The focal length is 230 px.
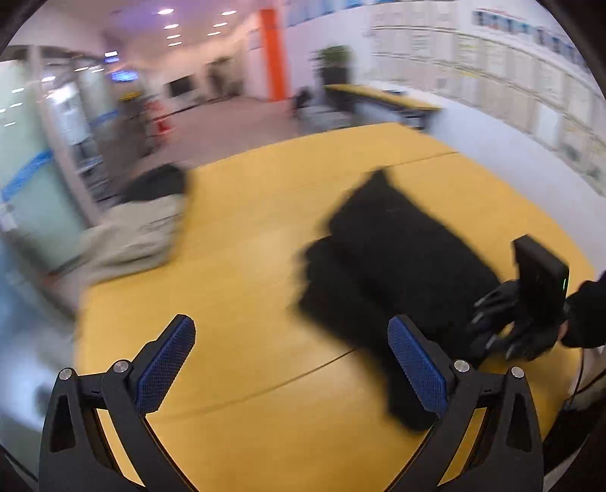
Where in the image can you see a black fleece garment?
(394, 257)

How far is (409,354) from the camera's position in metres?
0.083

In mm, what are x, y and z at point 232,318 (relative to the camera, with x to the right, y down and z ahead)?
(-83, 92, 295)

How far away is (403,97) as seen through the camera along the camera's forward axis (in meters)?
1.718

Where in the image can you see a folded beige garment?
(140, 234)

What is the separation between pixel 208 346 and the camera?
0.888ft

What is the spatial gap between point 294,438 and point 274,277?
0.717ft

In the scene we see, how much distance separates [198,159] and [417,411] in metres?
3.226

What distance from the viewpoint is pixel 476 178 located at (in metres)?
0.483

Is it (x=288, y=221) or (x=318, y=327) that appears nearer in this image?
(x=318, y=327)

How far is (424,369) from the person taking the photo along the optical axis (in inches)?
2.76

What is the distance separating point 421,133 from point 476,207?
495 millimetres

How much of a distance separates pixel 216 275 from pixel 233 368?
0.505 ft

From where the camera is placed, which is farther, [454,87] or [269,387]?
[454,87]

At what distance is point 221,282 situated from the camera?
340mm

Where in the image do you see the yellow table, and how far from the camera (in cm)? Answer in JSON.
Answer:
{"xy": [235, 287], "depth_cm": 33.2}

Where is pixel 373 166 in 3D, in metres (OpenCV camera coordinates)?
(0.199, -0.212, 0.537)

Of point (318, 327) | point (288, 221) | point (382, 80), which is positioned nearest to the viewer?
point (318, 327)

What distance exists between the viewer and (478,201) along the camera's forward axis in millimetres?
412

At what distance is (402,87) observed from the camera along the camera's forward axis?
1.753 metres
